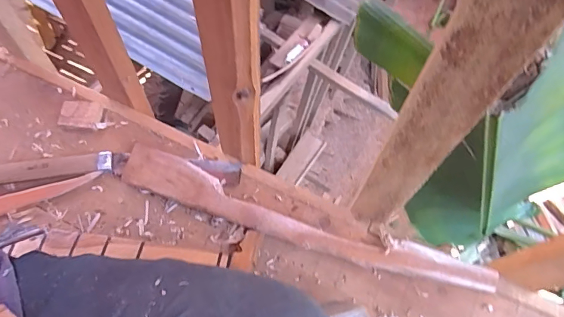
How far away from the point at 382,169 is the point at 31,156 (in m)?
0.51

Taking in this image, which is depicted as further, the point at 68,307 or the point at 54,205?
the point at 54,205

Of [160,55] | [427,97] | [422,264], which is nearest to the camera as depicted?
[427,97]

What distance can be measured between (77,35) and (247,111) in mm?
224

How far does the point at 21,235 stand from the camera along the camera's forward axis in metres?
0.54

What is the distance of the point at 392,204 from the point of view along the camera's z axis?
1.647 ft

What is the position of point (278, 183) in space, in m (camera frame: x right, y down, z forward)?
(-0.005, 0.035, 0.587)

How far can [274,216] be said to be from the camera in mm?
551

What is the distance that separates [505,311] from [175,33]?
1.50 metres

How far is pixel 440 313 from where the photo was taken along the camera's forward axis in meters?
0.51

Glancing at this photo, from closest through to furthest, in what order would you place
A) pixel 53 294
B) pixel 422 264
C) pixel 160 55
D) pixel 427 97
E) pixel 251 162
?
1. pixel 427 97
2. pixel 53 294
3. pixel 422 264
4. pixel 251 162
5. pixel 160 55

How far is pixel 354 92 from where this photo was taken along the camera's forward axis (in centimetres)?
193.3

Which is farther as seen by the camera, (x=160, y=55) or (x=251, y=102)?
(x=160, y=55)

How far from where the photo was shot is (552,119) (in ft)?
2.87

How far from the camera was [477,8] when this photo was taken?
24.0 centimetres

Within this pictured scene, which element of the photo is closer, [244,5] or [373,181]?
[244,5]

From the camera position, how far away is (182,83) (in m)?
1.52

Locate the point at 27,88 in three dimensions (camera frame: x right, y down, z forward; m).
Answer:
(-0.399, -0.110, 0.651)

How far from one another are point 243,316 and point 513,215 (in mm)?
1179

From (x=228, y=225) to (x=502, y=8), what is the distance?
16.61 inches

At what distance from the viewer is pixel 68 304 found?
1.128ft

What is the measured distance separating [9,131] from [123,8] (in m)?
1.19

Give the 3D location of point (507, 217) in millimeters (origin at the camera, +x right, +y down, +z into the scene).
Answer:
(674, 177, 1243)
